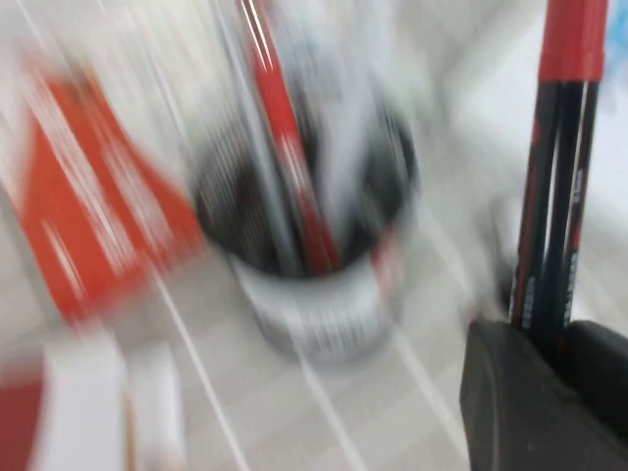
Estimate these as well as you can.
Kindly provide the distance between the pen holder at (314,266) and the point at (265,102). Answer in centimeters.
The pen holder at (314,266) and the point at (265,102) are 7 cm apart.

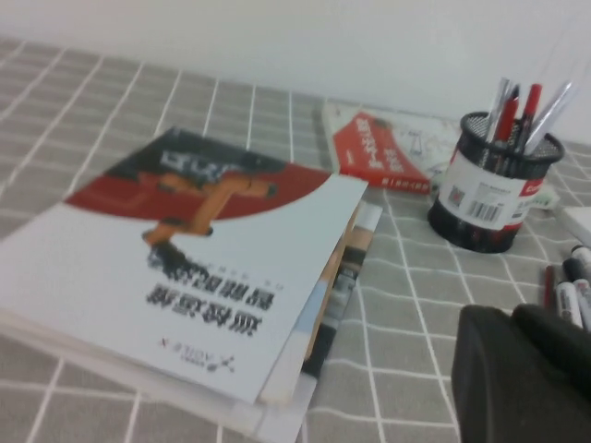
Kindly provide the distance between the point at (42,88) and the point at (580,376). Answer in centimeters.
The point at (42,88) and the point at (580,376) are 67 cm apart.

